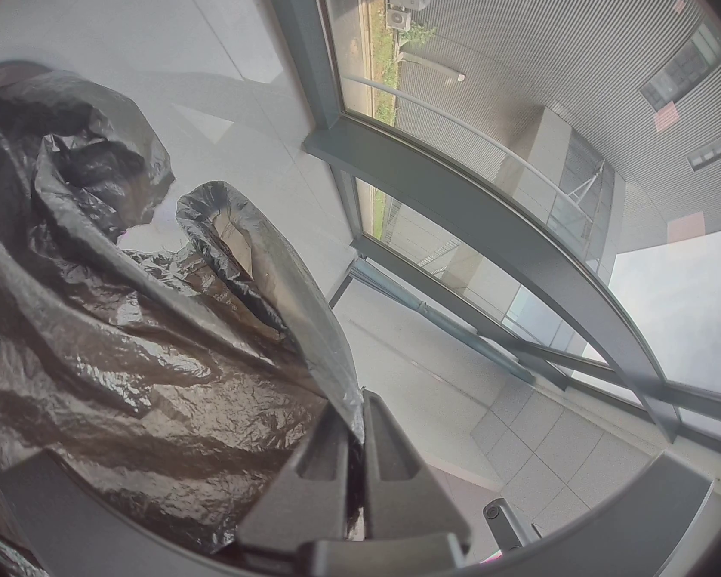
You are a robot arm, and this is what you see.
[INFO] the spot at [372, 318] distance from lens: 305 centimeters
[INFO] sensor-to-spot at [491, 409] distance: 298 centimeters
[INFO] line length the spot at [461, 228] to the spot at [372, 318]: 253 centimeters
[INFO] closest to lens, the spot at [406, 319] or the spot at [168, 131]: The spot at [168, 131]
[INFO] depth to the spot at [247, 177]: 51 centimeters
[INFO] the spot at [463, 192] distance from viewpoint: 58 centimeters
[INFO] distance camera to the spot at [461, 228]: 59 centimeters
